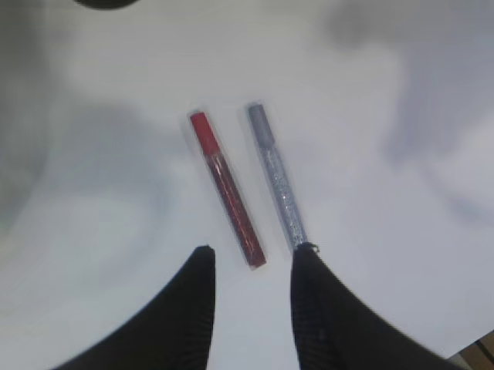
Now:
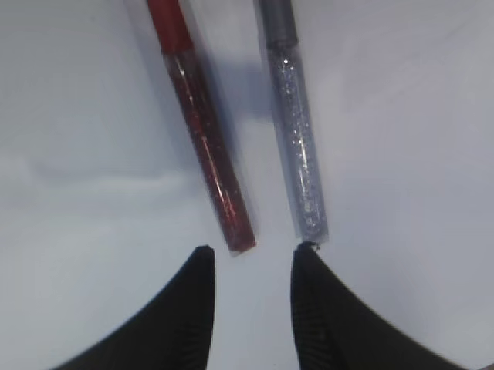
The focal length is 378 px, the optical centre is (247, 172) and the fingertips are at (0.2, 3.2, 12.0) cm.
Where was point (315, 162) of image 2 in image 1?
[294, 204]
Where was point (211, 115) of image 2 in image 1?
[232, 182]
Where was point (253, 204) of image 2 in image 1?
[261, 236]
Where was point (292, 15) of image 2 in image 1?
[269, 129]
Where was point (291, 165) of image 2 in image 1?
[281, 209]
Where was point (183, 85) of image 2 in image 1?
[215, 169]
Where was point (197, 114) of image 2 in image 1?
[223, 182]
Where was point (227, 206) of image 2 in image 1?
[245, 236]
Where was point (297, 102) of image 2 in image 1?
[278, 171]
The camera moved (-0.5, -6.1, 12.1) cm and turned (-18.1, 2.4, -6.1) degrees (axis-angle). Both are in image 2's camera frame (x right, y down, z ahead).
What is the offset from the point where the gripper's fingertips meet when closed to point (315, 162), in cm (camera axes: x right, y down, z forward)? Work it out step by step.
Same point in image 1: (294, 204)
Lens distortion: small
Corrected for the turn = (294, 204) rotated by (18.1, -2.4, 6.1) degrees = (281, 87)
Disparity in y = 87 - 162 = -75 px
Pixels from centre = 87 - 172 = -85 px
Depth = (focal length · move down - pixels from centre · move ahead) / disparity = (378 · (-6.1) - (-85) · 12.1) / (-75) = (-2305.8 - (-1028.5)) / (-75) = -1277.3 / (-75) = 17.0 cm
Right of the camera = (x - centre x) · depth / focal length = (315 - 247) · 17.0 / 378 = 3.1 cm
Down from the camera = (y - centre y) · depth / focal length = (162 - 172) · 17.0 / 378 = -0.4 cm
Offset = (right, down, depth) - fingertips = (3.1, -0.4, 17.0) - (0.2, 3.2, 12.0) = (2.9, -3.6, 5.0) cm
If I closed now, would that point be between the fingertips? no
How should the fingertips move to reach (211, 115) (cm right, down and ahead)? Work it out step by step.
Same point in image 1: (232, 182)
Lens distortion: small
Corrected for the turn = (232, 182) rotated by (18.1, -2.4, 6.1) degrees = (221, 57)
Disparity in y = 57 - 115 = -58 px
Pixels from centre = 57 - 172 = -115 px
Depth = (focal length · move down - pixels from centre · move ahead) / disparity = (378 · (-6.1) - (-115) · 12.1) / (-58) = (-2305.8 - (-1391.5)) / (-58) = -914.3 / (-58) = 15.8 cm
Right of the camera = (x - centre x) · depth / focal length = (211 - 247) · 15.8 / 378 = -1.5 cm
Down from the camera = (y - centre y) · depth / focal length = (115 - 172) · 15.8 / 378 = -2.4 cm
Offset = (right, down, depth) - fingertips = (-1.5, -2.4, 15.8) - (0.2, 3.2, 12.0) = (-1.7, -5.6, 3.8) cm
If I closed now, would that point be between the fingertips? no
